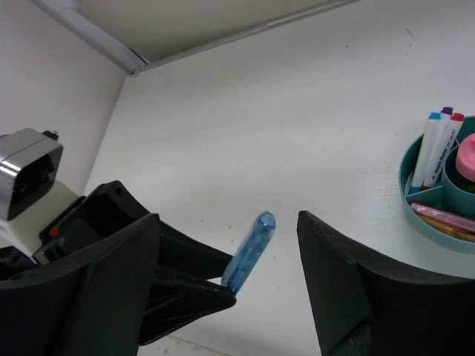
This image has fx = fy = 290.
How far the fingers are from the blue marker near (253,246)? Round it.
4cm away.
